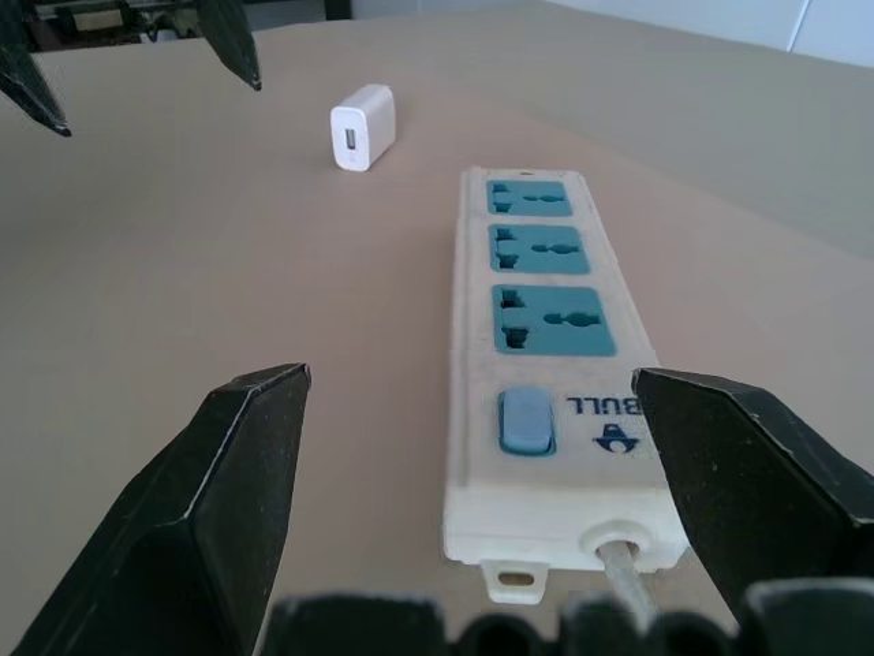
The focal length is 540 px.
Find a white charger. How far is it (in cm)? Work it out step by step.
Position in the image: (363, 130)
Opposite edges: (363, 86), (363, 171)
Size in the image = 171 − 86 = 85 px
True size ≈ 5.7 cm
Depth = focal length × true size ÷ size in the image = 540 × 5.7 ÷ 85 = 36.2 cm
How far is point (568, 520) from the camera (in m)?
0.120
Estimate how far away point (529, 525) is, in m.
0.122
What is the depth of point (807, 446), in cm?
6.6
